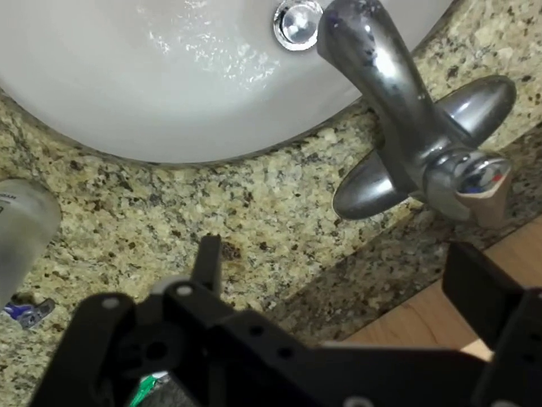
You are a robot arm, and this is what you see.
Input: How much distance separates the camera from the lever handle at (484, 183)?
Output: 0.198 m
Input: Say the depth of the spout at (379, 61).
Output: 0.229 m
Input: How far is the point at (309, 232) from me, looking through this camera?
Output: 0.360 m
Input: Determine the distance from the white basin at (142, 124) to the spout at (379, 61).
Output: 0.192 m
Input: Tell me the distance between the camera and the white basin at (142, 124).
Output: 0.330 m
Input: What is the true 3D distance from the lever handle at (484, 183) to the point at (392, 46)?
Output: 0.088 m
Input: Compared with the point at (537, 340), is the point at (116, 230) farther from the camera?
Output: yes
